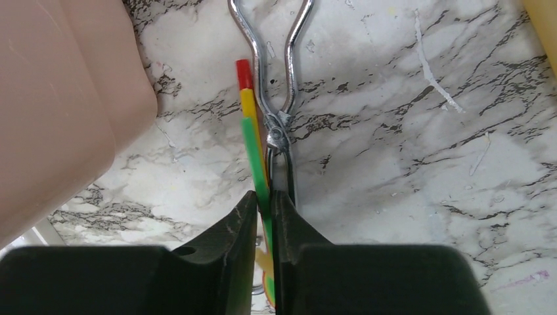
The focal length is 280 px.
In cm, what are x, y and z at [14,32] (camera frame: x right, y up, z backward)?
(-7.0, 3.4, -7.4)

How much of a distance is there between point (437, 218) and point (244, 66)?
0.115 meters

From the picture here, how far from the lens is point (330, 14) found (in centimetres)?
10.9

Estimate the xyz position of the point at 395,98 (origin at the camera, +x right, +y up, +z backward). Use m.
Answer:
(0.047, 0.025, -0.116)

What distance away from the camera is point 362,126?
0.125 metres

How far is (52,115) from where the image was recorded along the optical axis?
3.24 inches

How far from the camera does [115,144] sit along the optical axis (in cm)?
11.0

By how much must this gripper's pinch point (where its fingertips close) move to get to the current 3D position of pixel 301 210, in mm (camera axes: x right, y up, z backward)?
(18, -8, -4)

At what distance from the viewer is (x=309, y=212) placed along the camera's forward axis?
0.501ft

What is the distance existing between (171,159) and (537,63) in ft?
0.546

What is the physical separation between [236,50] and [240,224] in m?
0.075

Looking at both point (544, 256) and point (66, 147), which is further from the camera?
point (544, 256)

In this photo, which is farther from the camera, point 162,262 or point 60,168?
point 60,168

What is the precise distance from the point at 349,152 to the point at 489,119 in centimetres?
5.6

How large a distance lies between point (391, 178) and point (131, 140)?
118 millimetres

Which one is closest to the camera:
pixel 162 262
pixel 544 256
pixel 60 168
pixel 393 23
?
pixel 162 262

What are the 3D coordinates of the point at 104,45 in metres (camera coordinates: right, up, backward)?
(-0.066, 0.043, -0.105)

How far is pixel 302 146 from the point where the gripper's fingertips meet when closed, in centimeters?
3.3

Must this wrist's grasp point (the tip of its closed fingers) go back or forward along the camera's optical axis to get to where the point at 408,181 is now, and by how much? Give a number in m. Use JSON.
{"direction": "back", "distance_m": 0.018}

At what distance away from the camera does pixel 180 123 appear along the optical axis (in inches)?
5.80

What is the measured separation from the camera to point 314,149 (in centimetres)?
13.5

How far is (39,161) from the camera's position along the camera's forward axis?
0.078 m

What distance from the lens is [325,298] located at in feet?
0.100

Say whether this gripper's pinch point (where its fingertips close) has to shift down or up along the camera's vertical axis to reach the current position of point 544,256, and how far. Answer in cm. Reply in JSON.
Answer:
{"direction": "down", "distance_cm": 2.6}

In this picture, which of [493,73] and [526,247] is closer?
[493,73]

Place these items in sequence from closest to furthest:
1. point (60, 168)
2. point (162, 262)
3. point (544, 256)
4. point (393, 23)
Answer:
point (162, 262)
point (60, 168)
point (393, 23)
point (544, 256)

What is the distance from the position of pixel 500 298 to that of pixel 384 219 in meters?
0.076
